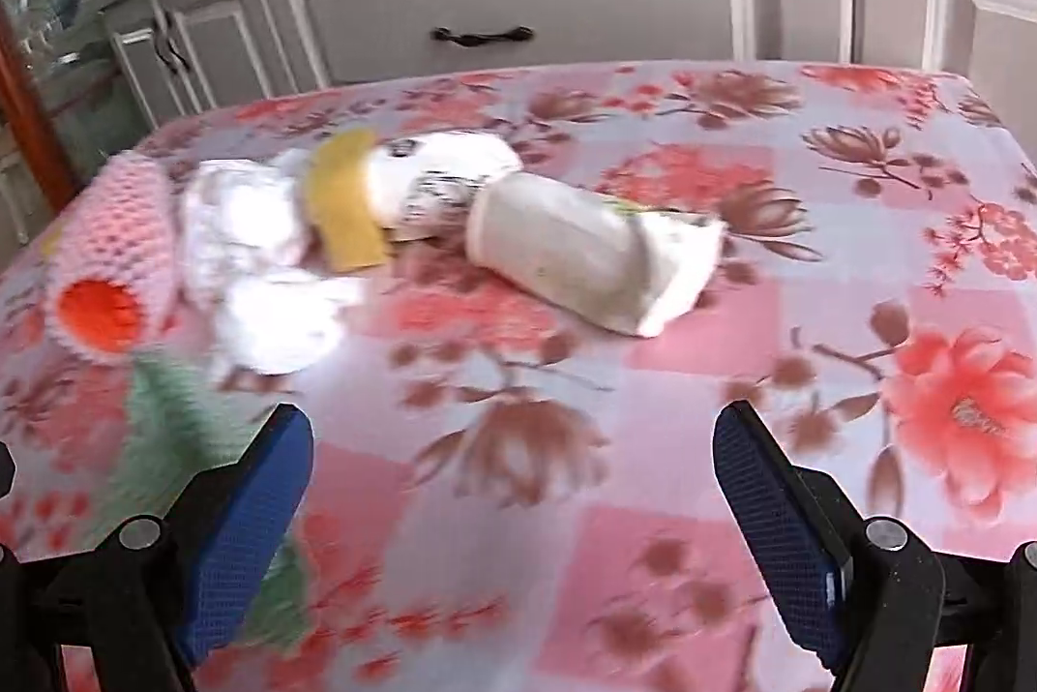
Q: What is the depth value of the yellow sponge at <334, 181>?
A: Relative to the camera, the yellow sponge at <334, 181> sits at a depth of 25.8 cm.
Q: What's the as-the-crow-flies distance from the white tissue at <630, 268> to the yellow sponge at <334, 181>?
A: Straight-line distance, the white tissue at <630, 268> to the yellow sponge at <334, 181>: 13.8 cm.
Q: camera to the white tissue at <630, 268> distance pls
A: The white tissue at <630, 268> appears at a camera distance of 20.4 cm.
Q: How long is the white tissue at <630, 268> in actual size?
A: A ruler laid along the white tissue at <630, 268> would read about 9.4 cm.
